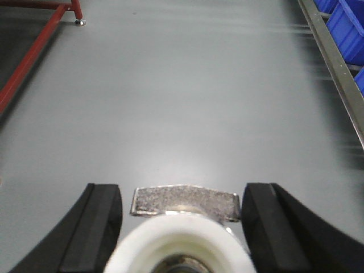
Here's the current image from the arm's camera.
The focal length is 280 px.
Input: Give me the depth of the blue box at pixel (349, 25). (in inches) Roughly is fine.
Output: 57 in
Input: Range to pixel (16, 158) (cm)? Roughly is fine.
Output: 129 cm
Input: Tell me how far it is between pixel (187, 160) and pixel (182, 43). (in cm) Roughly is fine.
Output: 97 cm
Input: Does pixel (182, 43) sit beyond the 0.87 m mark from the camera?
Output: yes
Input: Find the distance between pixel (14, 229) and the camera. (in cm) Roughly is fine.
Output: 111 cm
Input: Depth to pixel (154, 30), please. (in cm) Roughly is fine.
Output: 205 cm
